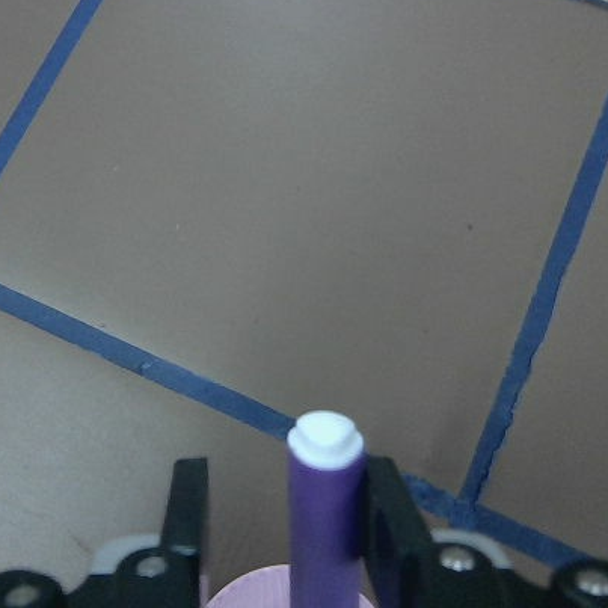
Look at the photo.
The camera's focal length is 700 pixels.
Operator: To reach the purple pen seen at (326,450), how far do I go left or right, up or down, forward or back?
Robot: Right: 0.9 cm / up: 1.5 cm / back: 0.8 cm
